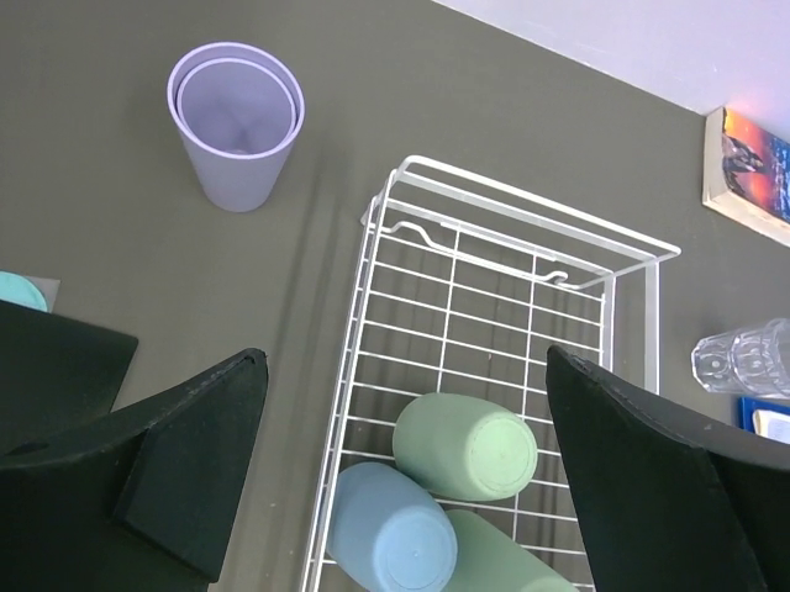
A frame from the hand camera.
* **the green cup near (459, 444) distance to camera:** 299 mm
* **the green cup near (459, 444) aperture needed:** 65 mm
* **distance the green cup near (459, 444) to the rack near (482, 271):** 235 mm
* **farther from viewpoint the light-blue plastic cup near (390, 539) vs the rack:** The rack
